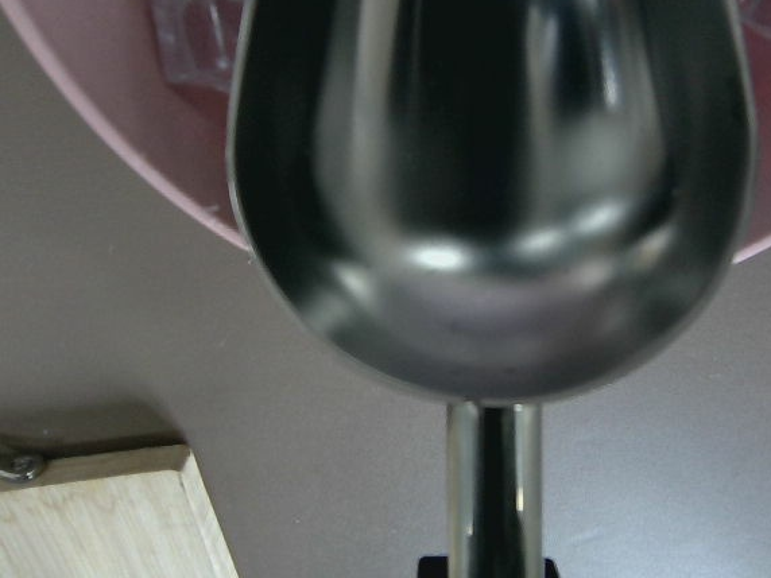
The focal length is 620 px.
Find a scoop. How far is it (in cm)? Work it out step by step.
Pixel: (492, 127)
Endpoints: (256, 254), (731, 254)
Span in the image = 731 - 256 = 475 px
Physical span ≈ 8.9 cm
Depth = focal length · physical span / span in the image = 620 · 8.9 / 475 = 11.6 cm
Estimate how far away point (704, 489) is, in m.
0.305
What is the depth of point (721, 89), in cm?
11.7
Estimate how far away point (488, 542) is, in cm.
10.2
